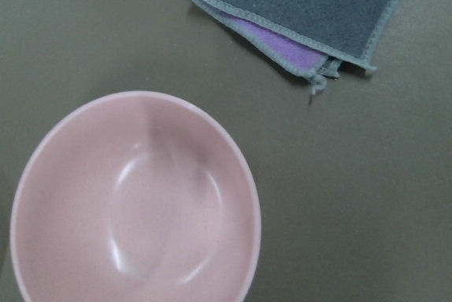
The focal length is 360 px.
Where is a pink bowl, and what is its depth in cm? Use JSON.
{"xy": [135, 209], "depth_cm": 24.2}
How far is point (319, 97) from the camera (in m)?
0.235
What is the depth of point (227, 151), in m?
0.204
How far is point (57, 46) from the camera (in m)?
0.275
